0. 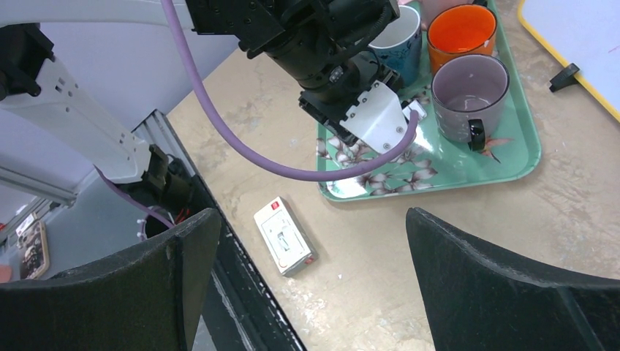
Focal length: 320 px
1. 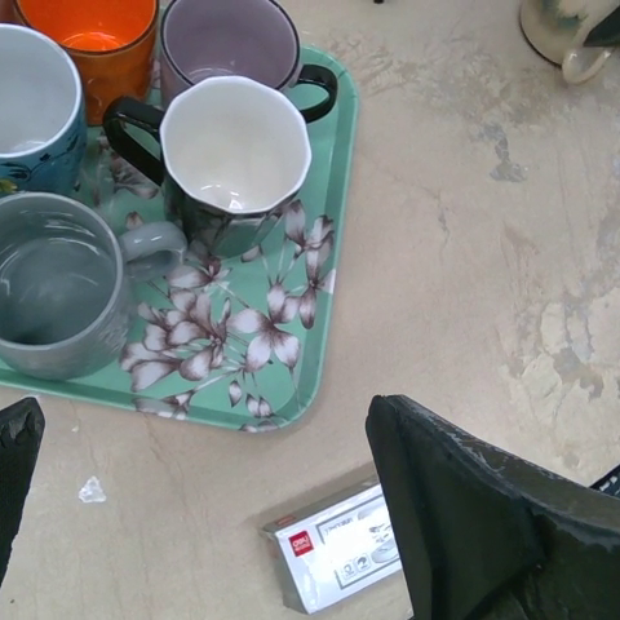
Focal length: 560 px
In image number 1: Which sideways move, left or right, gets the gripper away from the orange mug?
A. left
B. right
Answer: B.
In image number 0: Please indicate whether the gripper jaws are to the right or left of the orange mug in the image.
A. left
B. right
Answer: A.
